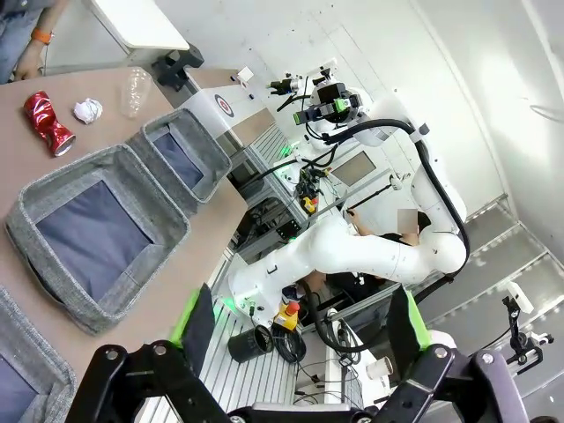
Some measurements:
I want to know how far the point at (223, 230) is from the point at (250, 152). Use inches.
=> 44.8 in.
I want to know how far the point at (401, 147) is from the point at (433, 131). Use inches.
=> 16.3 in.
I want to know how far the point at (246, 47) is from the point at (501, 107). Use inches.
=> 106.0 in.
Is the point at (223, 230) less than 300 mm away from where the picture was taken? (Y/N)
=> N.
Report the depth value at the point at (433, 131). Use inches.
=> 126.3 in.
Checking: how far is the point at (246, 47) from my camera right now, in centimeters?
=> 316.2 cm.
